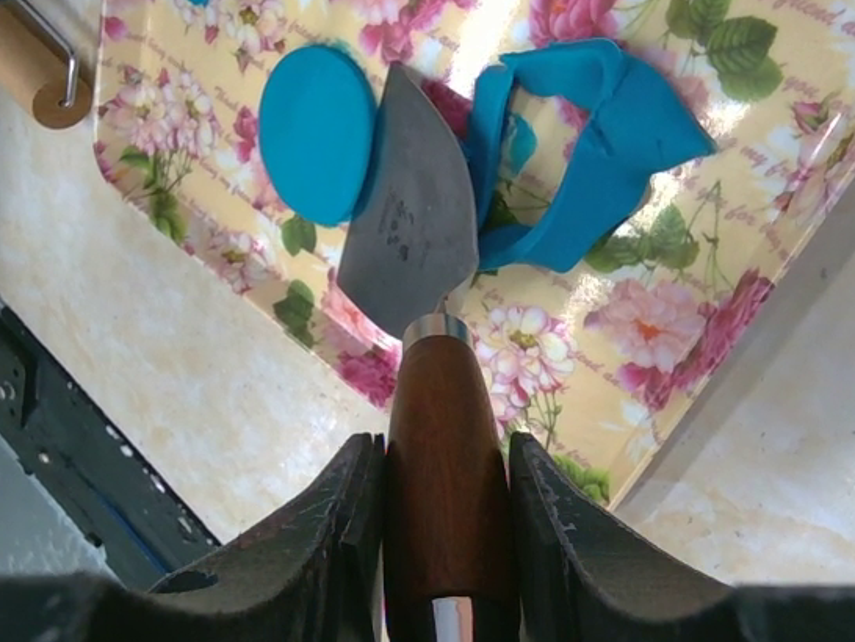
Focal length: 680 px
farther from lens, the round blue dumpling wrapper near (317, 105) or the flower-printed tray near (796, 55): round blue dumpling wrapper
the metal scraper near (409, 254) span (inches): 3
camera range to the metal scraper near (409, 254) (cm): 25
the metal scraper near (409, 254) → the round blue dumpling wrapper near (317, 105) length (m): 0.07
